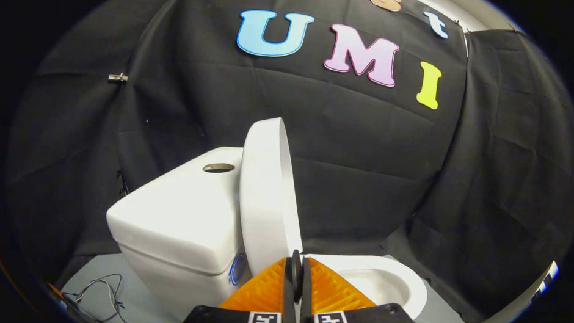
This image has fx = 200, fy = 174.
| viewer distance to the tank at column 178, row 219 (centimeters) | 14.1 |
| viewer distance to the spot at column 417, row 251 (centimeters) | 96.0 |
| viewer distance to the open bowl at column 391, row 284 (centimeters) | 42.8 |
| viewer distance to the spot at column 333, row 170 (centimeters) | 87.6 |
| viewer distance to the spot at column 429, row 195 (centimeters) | 100.2 |
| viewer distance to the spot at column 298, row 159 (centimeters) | 84.5 |
